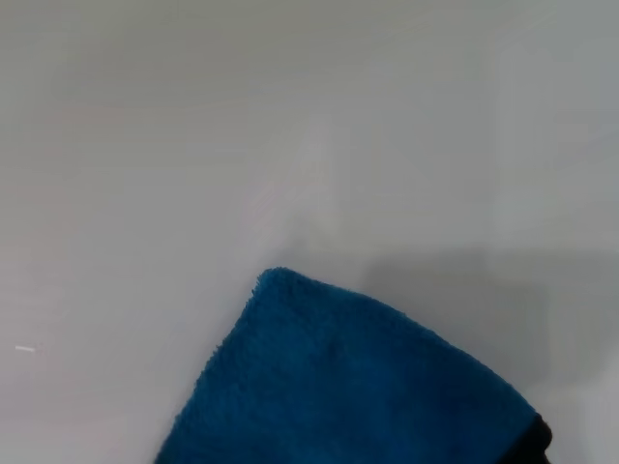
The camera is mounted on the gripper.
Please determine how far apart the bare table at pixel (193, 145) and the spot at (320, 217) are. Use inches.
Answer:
2.0 in.
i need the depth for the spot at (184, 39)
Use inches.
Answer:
8.0 in.
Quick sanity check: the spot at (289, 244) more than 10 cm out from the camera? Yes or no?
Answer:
Yes.
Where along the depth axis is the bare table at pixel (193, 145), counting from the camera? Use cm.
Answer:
20.1 cm.
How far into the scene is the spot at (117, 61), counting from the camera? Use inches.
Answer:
7.8 in.
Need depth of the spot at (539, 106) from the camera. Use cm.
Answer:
22.7 cm.
